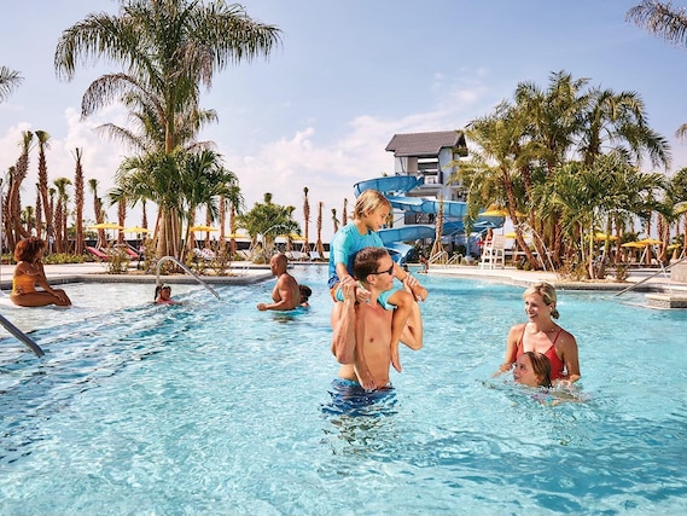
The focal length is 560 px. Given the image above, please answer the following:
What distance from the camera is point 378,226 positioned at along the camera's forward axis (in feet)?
11.3

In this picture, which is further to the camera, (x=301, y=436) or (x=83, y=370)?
(x=83, y=370)

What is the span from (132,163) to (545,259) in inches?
709

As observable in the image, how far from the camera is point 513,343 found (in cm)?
423

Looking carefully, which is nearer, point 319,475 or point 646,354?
point 319,475

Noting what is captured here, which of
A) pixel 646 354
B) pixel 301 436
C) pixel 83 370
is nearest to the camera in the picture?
pixel 301 436

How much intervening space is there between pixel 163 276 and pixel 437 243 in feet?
64.5

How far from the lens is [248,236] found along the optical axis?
4246 cm

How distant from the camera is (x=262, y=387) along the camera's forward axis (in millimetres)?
4732

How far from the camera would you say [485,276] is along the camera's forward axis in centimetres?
2054

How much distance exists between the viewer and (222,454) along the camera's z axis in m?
3.13

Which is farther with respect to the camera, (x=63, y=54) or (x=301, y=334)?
(x=63, y=54)

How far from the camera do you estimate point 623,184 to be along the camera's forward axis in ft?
54.7

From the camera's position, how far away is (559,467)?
2.95 metres

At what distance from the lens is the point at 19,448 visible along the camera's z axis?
3129 mm

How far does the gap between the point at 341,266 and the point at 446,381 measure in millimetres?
2276

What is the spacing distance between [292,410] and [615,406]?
2442 millimetres

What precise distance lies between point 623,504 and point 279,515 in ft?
5.11

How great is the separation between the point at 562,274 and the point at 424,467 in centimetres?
1629

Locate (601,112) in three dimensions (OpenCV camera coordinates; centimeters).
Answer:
(1104, -619, 2365)

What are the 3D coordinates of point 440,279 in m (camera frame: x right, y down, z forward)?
(3.64, 0.82, 20.91)

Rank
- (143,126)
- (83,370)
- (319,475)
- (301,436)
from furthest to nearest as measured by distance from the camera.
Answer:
(143,126), (83,370), (301,436), (319,475)

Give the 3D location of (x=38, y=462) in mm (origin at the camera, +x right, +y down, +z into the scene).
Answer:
(-1606, 1073, 2936)
